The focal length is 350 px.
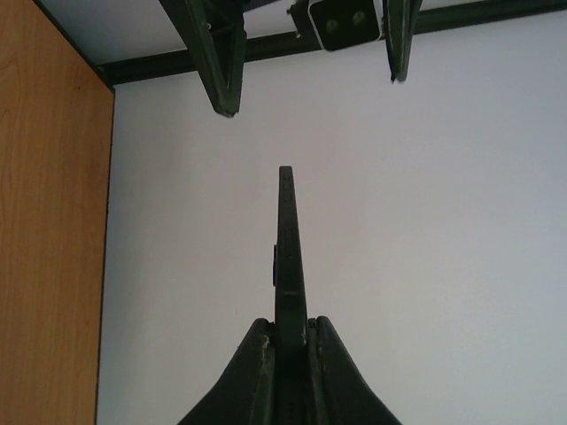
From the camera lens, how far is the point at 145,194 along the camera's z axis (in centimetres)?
58.9

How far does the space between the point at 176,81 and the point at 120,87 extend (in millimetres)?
113

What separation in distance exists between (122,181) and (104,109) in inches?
4.96

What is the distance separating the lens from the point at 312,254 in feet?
1.730

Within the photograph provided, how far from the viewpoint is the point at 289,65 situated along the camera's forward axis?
0.644m

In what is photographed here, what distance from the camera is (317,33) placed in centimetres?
23.5

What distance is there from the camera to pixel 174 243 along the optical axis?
55.5 cm

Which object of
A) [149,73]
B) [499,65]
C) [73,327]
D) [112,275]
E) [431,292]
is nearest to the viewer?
[73,327]

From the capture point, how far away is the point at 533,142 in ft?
1.789

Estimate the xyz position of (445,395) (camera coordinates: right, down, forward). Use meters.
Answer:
(0.212, 0.242, 0.449)

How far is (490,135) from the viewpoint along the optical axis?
0.557 m

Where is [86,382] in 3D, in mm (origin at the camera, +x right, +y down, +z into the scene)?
(-257, 223, 447)

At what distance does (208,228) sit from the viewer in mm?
558

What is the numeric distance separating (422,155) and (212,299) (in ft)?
1.317

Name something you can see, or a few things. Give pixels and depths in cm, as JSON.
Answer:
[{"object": "phone", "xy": [288, 257], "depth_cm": 10.6}]

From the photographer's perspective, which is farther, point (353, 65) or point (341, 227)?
point (353, 65)

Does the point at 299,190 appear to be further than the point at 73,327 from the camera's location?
Yes

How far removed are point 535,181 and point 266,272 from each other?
435 mm
